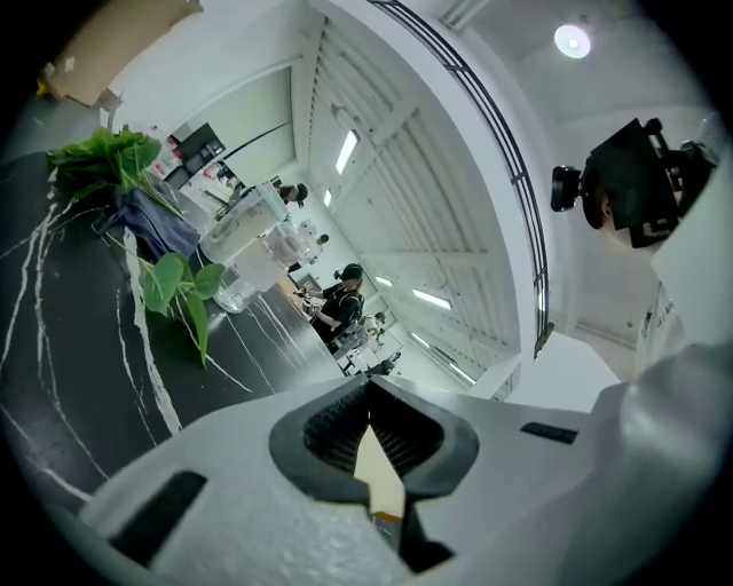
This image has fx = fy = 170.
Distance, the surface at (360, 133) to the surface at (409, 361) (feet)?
My estimate is 16.7 ft.
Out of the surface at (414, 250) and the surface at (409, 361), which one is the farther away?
The farther one is the surface at (409, 361).
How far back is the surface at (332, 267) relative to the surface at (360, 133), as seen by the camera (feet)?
Approximately 9.8 ft.
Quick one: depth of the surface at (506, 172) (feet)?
3.9 ft from the camera.
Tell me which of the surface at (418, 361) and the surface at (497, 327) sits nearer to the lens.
The surface at (497, 327) is nearer the lens.
